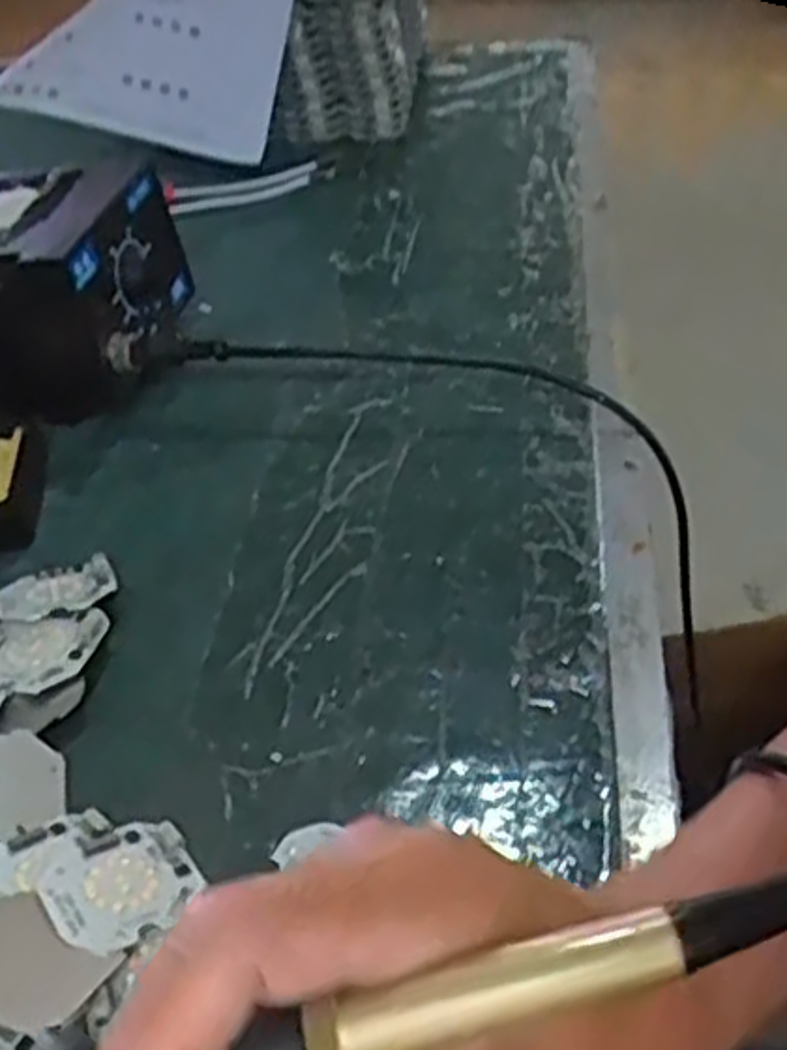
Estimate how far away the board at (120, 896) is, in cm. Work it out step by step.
Edge pixels: (50, 922), (184, 846)
Actual span: about 4.9 cm
Span in the image = sqrt((184 - 50)^2 + (922 - 846)^2) = 154 px
Focal length: about 1140 px
Distance = focal length * actual span / span in the image = 1140 * 4.9 / 154 = 36.3 cm
